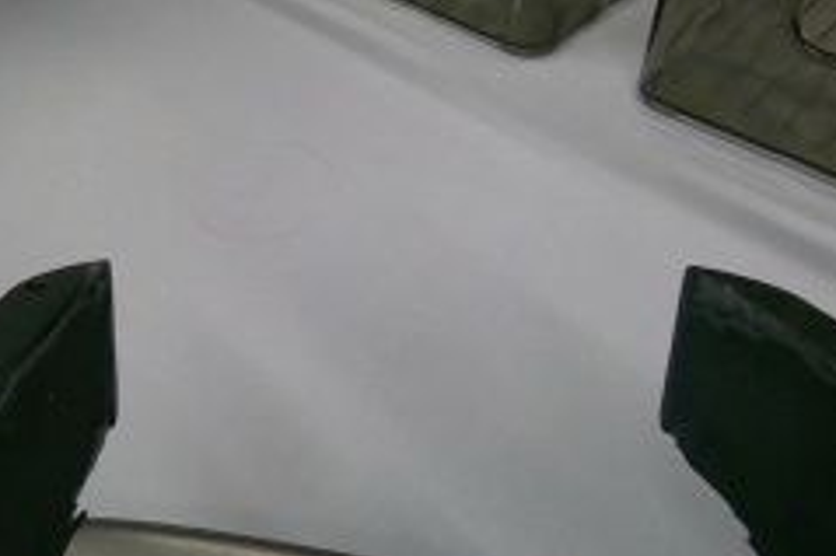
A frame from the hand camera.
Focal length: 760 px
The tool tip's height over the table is 5 centimeters.
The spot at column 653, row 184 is 0 centimeters above the table.
